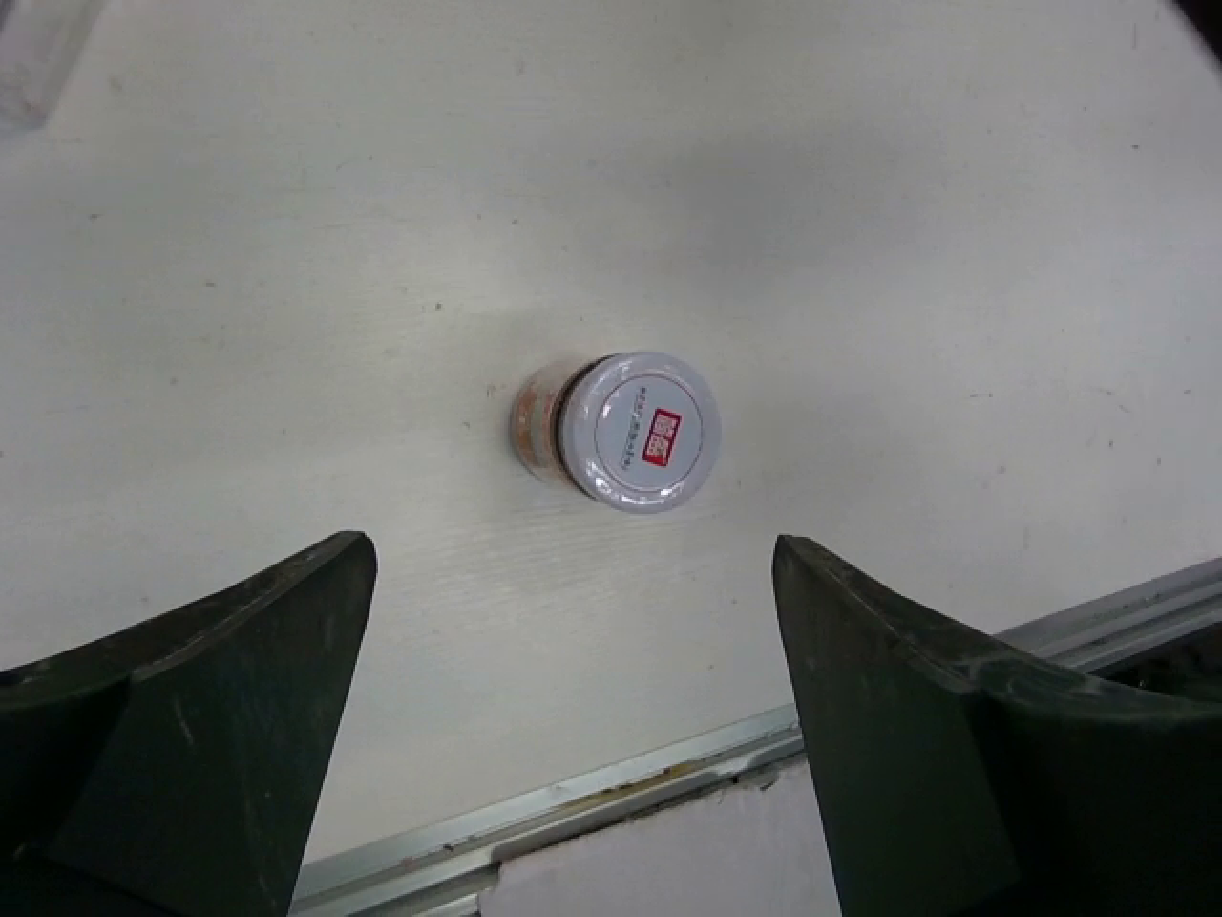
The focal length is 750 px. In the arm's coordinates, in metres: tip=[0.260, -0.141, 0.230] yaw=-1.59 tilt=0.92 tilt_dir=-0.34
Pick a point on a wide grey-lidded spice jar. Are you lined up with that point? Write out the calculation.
Wide grey-lidded spice jar: at (631, 432)
Going straight down, the gripper lands at: (413, 487)
Error right in the picture: about 0.066 m
Error up in the picture: about 0.025 m
Picture right, in the arm's axes = (cos(yaw), sin(yaw)) = (cos(-1.59), sin(-1.59)) = (-0.019, -1.000)
Picture up, in the arm's axes = (-sin(yaw), cos(yaw)) = (1.000, -0.019)
Move = error right * picture right + error up * picture up = 0.066 * (-0.019, -1.000) + 0.025 * (1.000, -0.019) = (0.024, -0.066) m
Goal = tip + move = (0.260, -0.141) + (0.024, -0.066) = (0.284, -0.207) m
Length of the move = sqrt(0.024^2 + (-0.066)^2) = 0.070 m
Lined up (within 0.02 m)? 0.070 >= 0.02, so no
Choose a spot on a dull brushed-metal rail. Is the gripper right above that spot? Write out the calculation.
Dull brushed-metal rail: at (575, 814)
Going straight down, the gripper lands at: (413, 487)
Error right in the picture: about 0.083 m
Error up in the picture: about -0.174 m
Picture right, in the arm's axes = (cos(yaw), sin(yaw)) = (cos(-1.59), sin(-1.59)) = (-0.019, -1.000)
Picture up, in the arm's axes = (-sin(yaw), cos(yaw)) = (1.000, -0.019)
Move = error right * picture right + error up * picture up = 0.083 * (-0.019, -1.000) + (-0.174) * (1.000, -0.019) = (-0.176, -0.080) m
Goal = tip + move = (0.260, -0.141) + (-0.176, -0.080) = (0.084, -0.221) m
Length of the move = sqrt((-0.176)^2 + (-0.080)^2) = 0.193 m
Lined up (within 0.02 m)? 0.193 >= 0.02, so no
